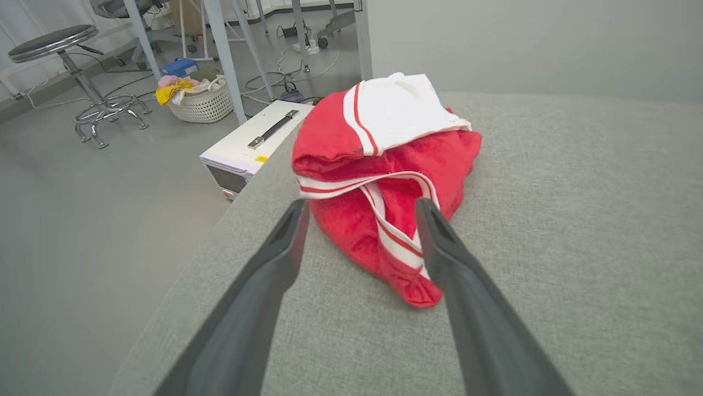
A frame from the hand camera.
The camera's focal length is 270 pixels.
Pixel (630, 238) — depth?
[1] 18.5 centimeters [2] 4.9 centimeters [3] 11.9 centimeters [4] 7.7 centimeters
[1]
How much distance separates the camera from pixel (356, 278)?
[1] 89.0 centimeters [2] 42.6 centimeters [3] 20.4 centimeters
[3]
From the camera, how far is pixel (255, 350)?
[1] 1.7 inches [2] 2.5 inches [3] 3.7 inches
[2]
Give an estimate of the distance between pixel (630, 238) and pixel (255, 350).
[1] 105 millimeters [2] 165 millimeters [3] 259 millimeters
[3]
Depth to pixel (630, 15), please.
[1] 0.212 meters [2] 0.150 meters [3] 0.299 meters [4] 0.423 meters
[4]
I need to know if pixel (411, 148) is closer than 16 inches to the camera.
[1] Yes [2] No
[1]
